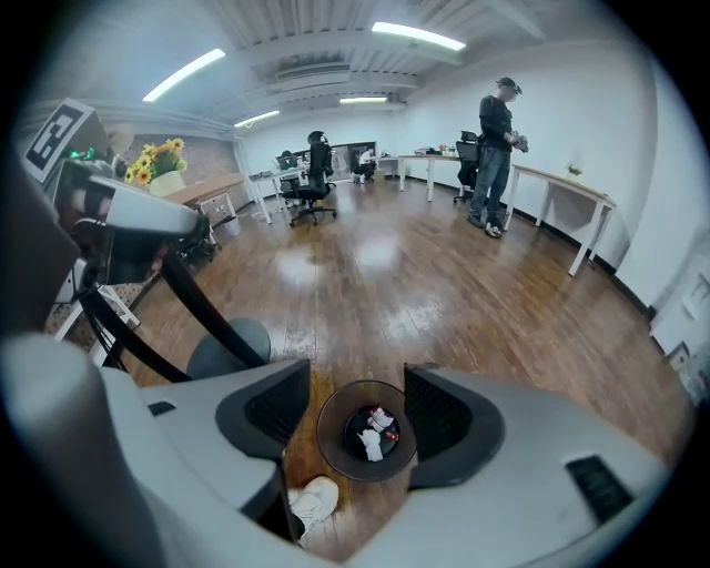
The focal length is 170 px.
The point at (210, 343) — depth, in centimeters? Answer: 78.7
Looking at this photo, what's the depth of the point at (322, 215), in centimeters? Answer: 244.7
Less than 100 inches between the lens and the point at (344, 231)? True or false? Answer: true
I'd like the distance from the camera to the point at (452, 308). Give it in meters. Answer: 0.835
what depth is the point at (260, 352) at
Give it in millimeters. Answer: 757
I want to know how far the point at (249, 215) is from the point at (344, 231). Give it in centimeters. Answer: 324.7
